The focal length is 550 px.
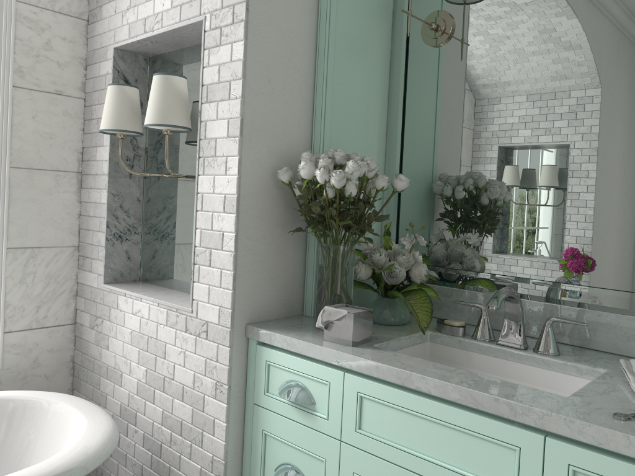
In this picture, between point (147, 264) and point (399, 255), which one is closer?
point (399, 255)

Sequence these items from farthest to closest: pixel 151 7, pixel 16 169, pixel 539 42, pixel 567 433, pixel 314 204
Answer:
pixel 16 169 > pixel 151 7 > pixel 539 42 > pixel 314 204 > pixel 567 433

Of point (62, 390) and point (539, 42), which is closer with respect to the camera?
point (539, 42)

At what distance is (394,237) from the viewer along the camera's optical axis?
2398mm

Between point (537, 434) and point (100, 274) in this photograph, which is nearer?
point (537, 434)

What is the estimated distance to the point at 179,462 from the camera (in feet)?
6.92

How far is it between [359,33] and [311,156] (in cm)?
67

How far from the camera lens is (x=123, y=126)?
2310 millimetres

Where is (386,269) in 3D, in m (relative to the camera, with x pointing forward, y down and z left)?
(2.01, 0.20, -0.25)

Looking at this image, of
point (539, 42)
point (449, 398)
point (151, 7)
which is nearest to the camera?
point (449, 398)

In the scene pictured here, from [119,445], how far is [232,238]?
1.21 m

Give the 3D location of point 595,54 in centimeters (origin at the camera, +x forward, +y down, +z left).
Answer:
(187, -55, -95)

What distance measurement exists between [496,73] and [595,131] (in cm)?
44

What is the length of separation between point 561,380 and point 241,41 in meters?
1.53

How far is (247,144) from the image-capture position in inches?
76.0

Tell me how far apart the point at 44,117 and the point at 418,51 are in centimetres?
174

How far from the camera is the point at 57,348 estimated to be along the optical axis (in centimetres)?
268

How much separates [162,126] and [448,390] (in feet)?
4.89

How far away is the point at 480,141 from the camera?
215 cm

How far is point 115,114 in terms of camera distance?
231cm

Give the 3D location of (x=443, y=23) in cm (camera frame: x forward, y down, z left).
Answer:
(224, -78, -51)

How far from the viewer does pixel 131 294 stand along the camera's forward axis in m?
2.37

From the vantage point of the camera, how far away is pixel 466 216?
2186 millimetres
